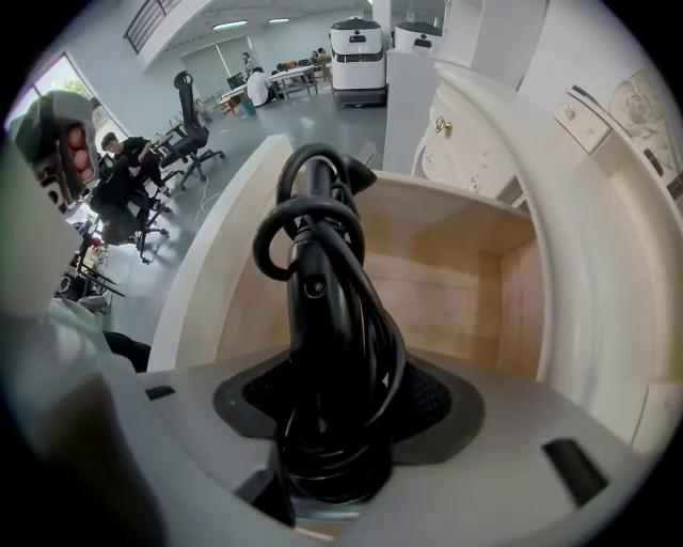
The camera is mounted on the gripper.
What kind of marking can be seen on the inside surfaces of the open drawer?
They have a light wood grain.

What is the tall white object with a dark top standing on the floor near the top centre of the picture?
It looks like a white robot or machine with a dark base.

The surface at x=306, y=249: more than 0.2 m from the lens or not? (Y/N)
N

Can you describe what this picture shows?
A gripper's view shows a black device with a coiled cord in front of an open wooden drawer, with people, office chairs and tables in the room behind.

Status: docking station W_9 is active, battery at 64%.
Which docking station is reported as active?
The active docking station is W_9.

